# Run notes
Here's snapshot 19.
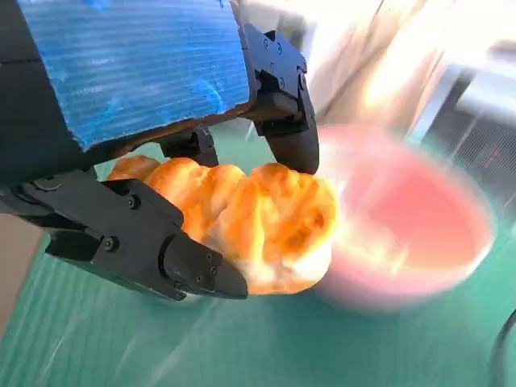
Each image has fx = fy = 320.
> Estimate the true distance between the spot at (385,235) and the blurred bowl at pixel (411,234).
2.9 cm
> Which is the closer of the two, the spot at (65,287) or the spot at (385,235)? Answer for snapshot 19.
the spot at (65,287)
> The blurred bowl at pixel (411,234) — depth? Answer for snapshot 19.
35.1 cm
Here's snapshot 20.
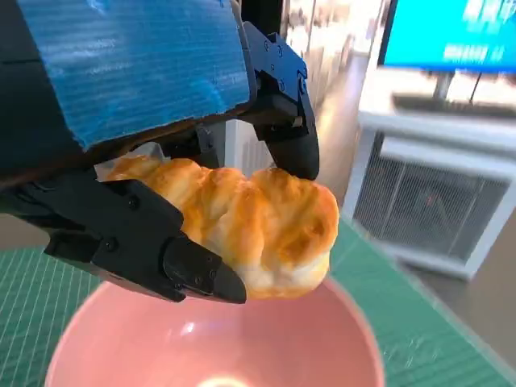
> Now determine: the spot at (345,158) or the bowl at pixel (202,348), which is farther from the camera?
the spot at (345,158)
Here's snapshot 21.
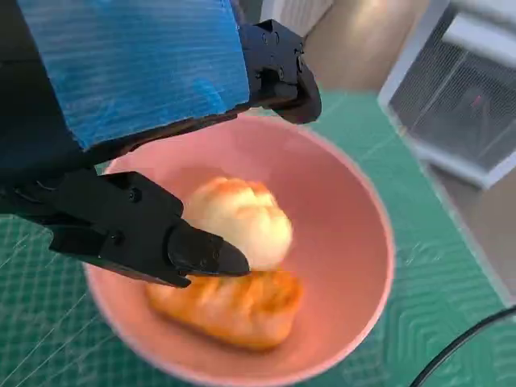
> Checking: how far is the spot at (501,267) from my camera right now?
105.6 cm
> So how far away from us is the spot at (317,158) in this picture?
27.3 cm
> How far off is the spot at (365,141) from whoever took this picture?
41.9 cm
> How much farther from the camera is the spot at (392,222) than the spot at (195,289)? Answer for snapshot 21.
14.0 cm
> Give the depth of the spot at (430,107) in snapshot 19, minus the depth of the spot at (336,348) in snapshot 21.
94.7 cm
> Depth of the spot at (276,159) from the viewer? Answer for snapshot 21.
29.0 cm
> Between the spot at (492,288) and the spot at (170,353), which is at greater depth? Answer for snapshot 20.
the spot at (492,288)
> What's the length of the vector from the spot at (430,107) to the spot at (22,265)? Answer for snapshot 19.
124.8 cm
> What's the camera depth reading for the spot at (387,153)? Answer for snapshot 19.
37.2 cm
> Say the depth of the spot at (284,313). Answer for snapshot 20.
27.3 cm
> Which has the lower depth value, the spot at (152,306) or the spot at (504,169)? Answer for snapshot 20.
the spot at (152,306)
